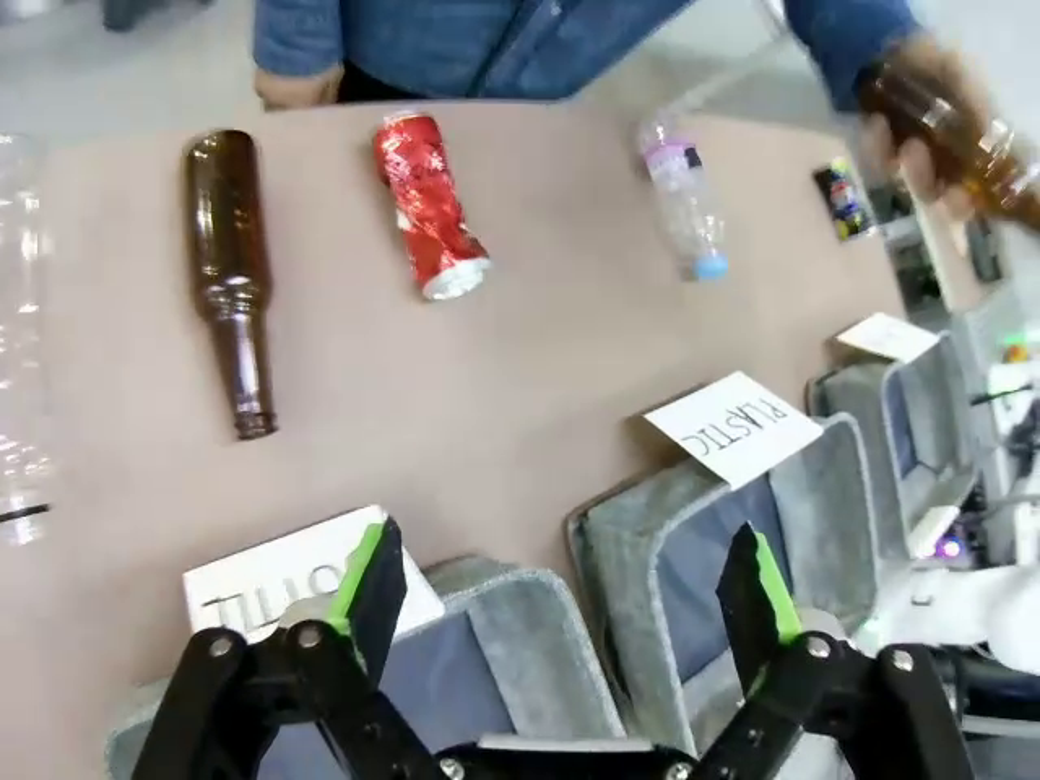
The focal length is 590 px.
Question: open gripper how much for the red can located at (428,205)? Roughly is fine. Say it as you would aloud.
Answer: Four centimetres.

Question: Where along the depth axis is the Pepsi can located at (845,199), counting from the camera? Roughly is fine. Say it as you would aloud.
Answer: Seventy-three centimetres.

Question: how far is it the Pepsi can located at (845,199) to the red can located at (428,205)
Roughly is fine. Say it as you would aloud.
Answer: Sixty-six centimetres.

